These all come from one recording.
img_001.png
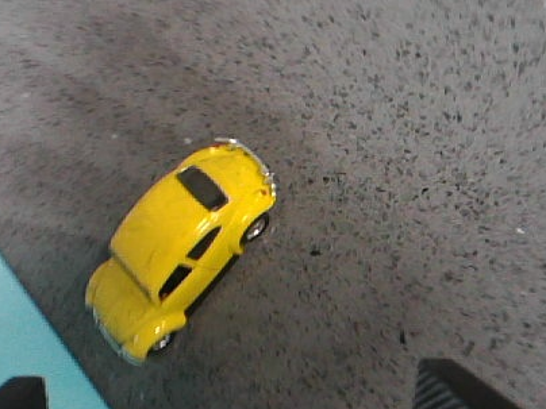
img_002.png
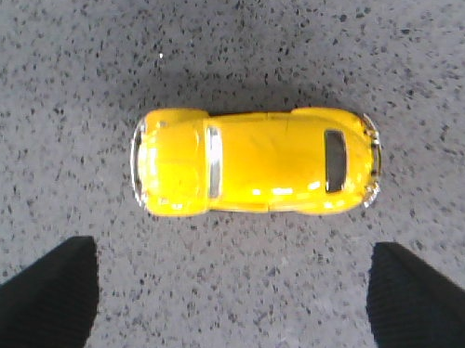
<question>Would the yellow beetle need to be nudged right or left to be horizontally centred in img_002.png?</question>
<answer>left</answer>
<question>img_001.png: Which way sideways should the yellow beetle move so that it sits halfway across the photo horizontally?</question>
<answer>right</answer>
